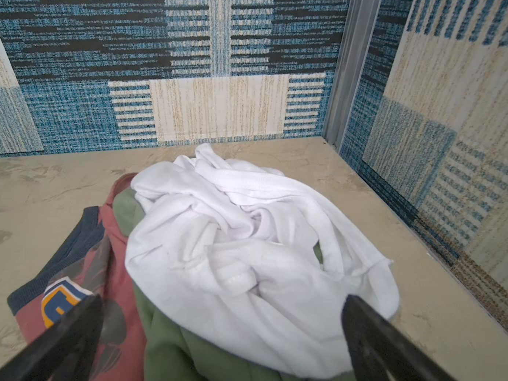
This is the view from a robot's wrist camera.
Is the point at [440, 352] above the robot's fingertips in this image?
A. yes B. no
B
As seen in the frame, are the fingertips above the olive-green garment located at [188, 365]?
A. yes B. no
A
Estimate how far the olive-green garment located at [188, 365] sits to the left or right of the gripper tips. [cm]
1.7 cm to the left
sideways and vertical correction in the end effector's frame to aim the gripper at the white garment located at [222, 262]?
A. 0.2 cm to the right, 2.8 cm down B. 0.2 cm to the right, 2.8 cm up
A
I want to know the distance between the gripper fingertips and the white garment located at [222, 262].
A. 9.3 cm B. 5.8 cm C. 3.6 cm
B
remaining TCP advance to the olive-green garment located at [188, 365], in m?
0.013 m
